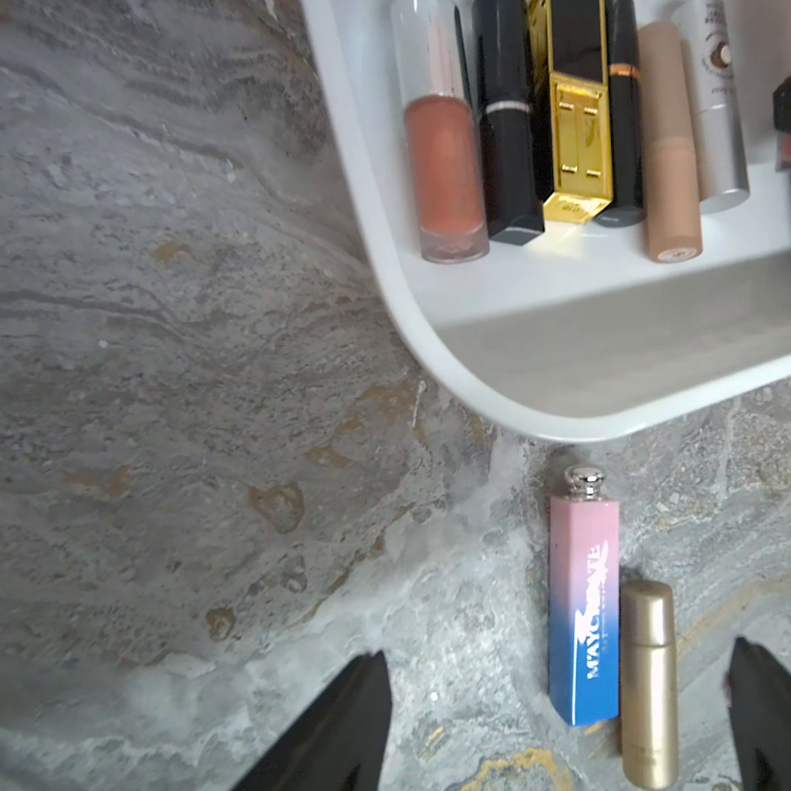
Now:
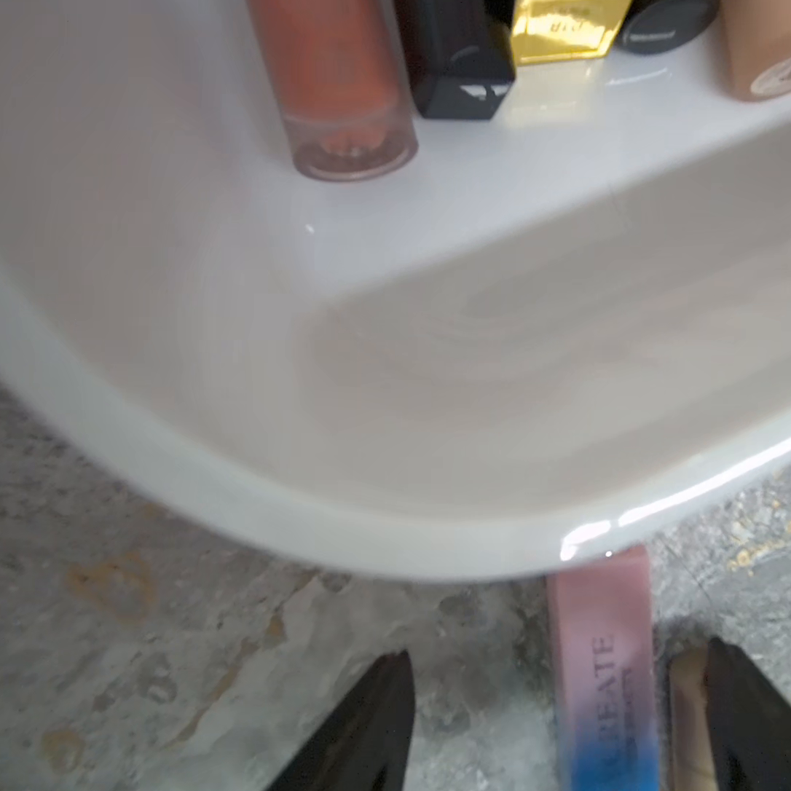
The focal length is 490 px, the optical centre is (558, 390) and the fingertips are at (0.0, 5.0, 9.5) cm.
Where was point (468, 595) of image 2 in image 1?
[501, 532]
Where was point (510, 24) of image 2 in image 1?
[545, 203]
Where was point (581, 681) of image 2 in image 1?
[579, 578]
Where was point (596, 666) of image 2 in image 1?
[588, 570]
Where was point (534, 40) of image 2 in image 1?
[554, 210]
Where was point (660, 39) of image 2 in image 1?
[615, 221]
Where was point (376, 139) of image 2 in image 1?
[466, 246]
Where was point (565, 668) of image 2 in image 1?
[570, 567]
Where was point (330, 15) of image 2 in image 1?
[462, 186]
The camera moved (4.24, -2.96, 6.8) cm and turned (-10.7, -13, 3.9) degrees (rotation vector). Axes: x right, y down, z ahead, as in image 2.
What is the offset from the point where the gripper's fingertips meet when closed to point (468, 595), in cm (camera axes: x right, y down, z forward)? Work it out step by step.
Same point in image 1: (501, 532)
Lens distortion: small
Corrected for the turn = (501, 532) rotated by (10.7, 13, -3.9) degrees = (619, 436)
Parallax in y = 436 − 595 = -159 px
Pixels from centre = 436 − 390 = 46 px
Depth = (focal length × move down − pixels from centre × move ahead) / parallax = (490 × (-2.96) − 46 × 6.8) / (-159) = (-1450.4 − 312.8) / (-159) = -1763.2 / (-159) = 11.1 cm
Right of the camera ≈ -2.0 cm
Down from the camera ≈ 4.3 cm
From the fingertips = (right, down, depth) − fingertips = (-2.0, 4.3, 11.1) − (0.0, 5.0, 9.5) = (-2.0, -0.7, 1.6) cm
Between the fingers? no
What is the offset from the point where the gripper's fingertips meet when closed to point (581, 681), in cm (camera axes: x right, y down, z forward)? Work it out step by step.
Same point in image 1: (579, 578)
Lens distortion: small
Corrected for the turn = (579, 578) rotated by (10.7, 13, -3.9) degrees = (699, 478)
Parallax in y = 478 − 681 = -203 px
Pixels from centre = 478 − 390 = 88 px
Depth = (focal length × move down − pixels from centre × move ahead) / parallax = (490 × (-2.96) − 88 × 6.8) / (-203) = (-1450.4 − 598.4) / (-203) = -2048.8 / (-203) = 10.1 cm
Right of the camera ≈ 0.5 cm
Down from the camera ≈ 5.6 cm
From the fingertips = (right, down, depth) − fingertips = (0.5, 5.6, 10.1) − (0.0, 5.0, 9.5) = (0.5, 0.6, 0.6) cm
Between the fingers? yes
